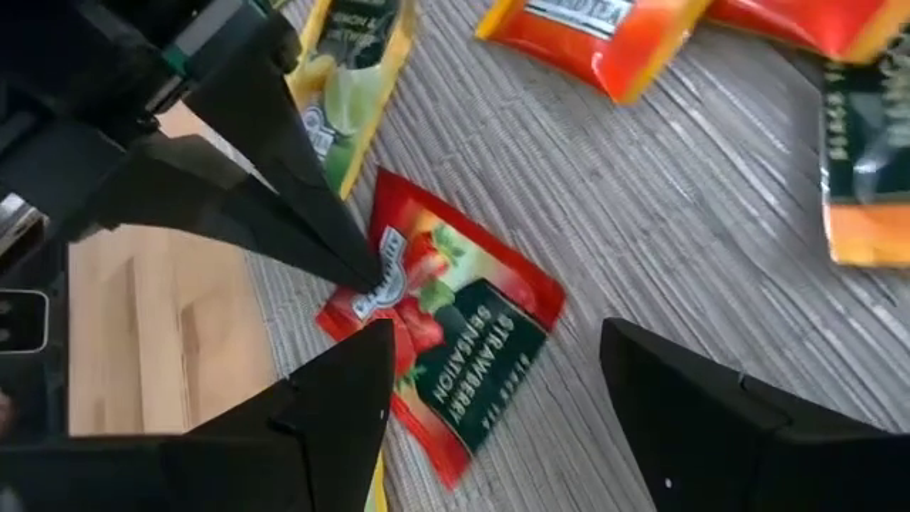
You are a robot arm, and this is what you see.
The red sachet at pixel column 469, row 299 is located three centimetres from the end effector's fingertips.
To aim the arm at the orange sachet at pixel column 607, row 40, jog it three centimetres to the right and seven centimetres up.
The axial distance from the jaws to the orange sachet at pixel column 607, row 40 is four centimetres.
